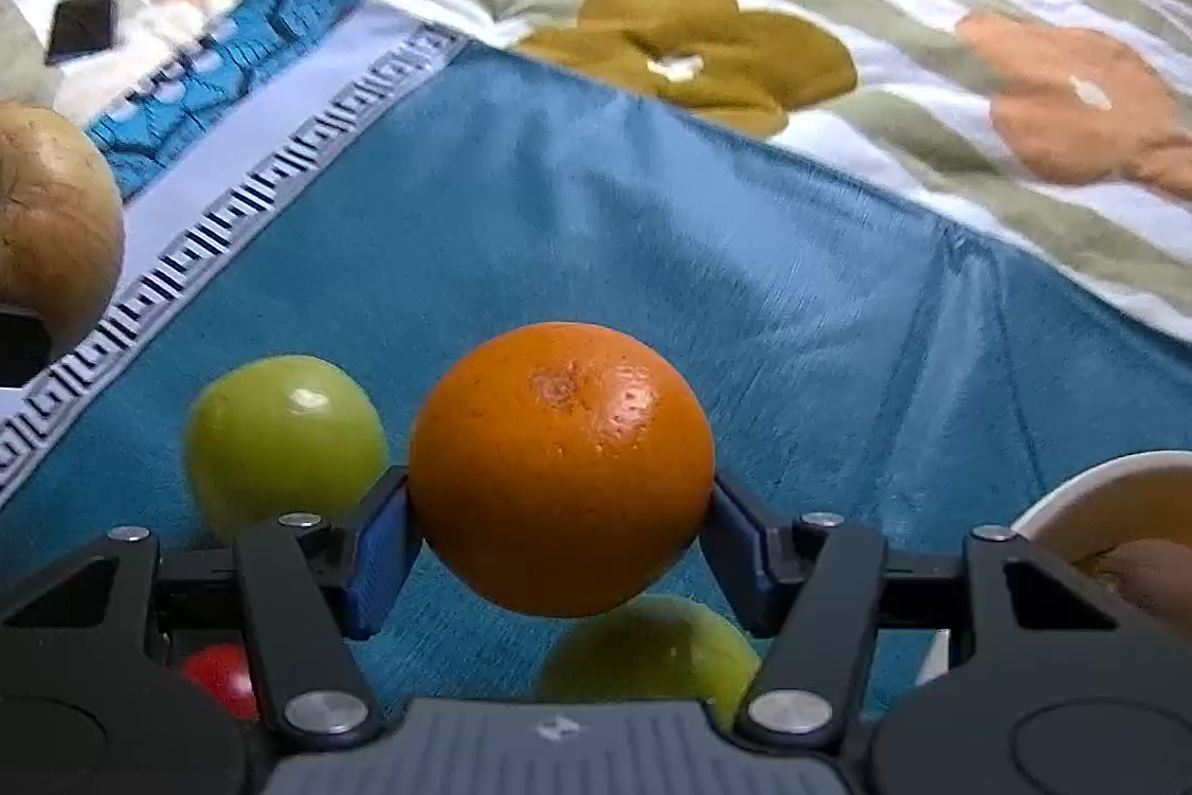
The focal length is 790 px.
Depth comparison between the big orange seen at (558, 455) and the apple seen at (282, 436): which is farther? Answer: apple
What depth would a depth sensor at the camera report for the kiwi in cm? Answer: 15.2
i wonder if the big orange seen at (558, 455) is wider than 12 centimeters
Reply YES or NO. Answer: NO
